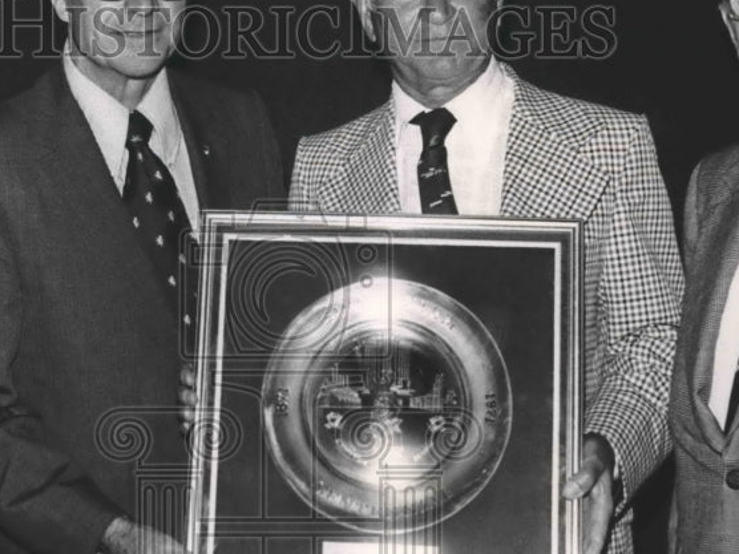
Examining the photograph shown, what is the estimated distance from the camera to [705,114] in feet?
8.07

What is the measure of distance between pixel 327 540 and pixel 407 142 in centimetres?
68

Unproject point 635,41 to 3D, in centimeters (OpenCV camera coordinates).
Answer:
(51, -45, 246)

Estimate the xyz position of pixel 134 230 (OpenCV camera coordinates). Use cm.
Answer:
(-40, -8, 212)

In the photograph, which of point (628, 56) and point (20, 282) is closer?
point (20, 282)

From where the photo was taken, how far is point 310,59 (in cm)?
238

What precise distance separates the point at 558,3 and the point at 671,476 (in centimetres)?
95

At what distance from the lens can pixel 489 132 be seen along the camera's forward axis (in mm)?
2125

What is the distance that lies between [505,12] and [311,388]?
846mm

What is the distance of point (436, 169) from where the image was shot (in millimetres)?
2113

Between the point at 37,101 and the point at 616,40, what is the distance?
110cm

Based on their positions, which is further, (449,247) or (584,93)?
(584,93)

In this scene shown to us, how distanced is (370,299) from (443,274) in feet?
0.41

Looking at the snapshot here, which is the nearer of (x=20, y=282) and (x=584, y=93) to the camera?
(x=20, y=282)

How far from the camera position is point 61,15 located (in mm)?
2227

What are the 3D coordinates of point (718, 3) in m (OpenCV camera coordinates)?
(0.66, -0.52, 2.43)

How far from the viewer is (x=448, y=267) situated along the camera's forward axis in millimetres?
2048

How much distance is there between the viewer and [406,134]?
7.06 ft

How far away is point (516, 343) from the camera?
2.02 meters

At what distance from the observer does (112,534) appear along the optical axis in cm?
204

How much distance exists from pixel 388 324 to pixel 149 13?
2.21ft
